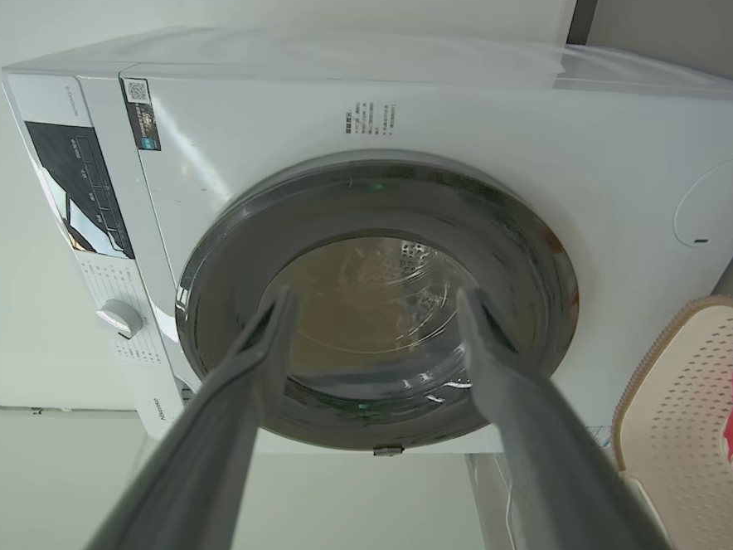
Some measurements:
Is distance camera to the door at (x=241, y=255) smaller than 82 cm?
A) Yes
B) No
A
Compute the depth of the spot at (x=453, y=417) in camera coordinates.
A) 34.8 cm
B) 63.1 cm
B
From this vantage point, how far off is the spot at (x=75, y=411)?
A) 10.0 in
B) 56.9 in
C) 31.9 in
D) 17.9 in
B
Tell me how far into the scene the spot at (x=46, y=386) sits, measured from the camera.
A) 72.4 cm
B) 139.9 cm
B
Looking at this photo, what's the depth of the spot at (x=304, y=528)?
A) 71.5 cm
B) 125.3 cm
B
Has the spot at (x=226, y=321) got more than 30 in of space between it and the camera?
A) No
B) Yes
A
